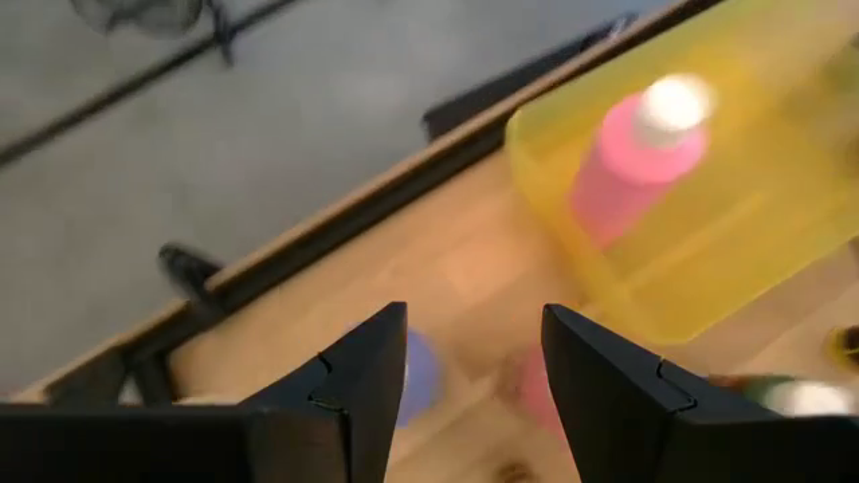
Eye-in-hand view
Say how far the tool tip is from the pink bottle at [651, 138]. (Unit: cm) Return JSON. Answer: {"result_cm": 14.9}
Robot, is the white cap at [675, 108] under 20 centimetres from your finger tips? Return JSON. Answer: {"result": true}
